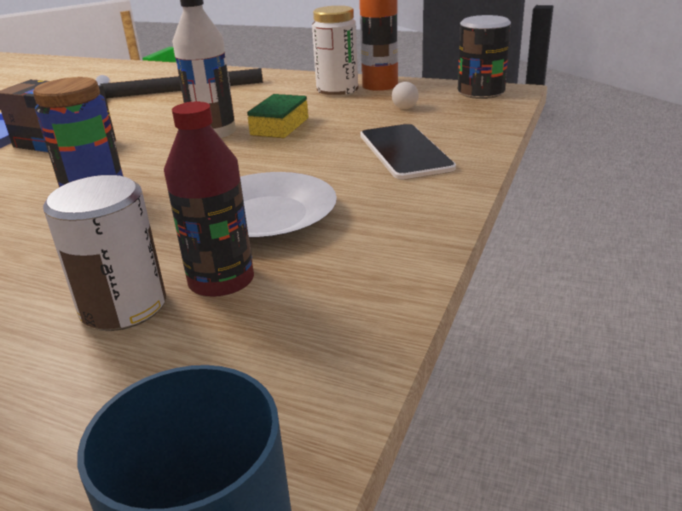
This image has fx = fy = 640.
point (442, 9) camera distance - 301.0 cm.
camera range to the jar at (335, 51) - 99.1 cm.
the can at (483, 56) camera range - 95.5 cm.
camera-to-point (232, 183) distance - 52.7 cm.
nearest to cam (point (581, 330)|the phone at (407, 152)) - The phone at (407, 152).
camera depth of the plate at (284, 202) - 71.0 cm.
